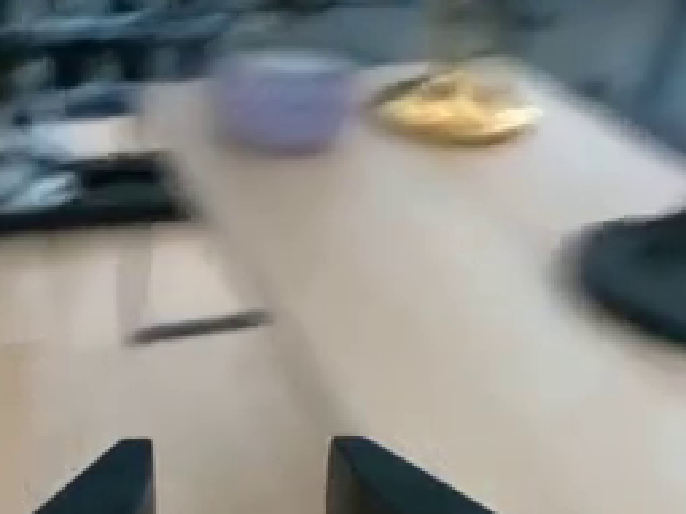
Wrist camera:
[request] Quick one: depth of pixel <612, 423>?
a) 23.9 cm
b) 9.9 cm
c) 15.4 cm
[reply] a) 23.9 cm
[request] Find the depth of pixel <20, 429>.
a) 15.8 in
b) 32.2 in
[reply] a) 15.8 in
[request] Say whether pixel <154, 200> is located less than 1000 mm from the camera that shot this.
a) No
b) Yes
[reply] b) Yes
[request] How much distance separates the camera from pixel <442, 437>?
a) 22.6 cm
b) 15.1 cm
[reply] a) 22.6 cm
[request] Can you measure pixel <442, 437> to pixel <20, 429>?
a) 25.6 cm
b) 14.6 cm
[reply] a) 25.6 cm
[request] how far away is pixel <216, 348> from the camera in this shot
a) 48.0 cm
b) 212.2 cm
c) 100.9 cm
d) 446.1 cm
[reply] a) 48.0 cm
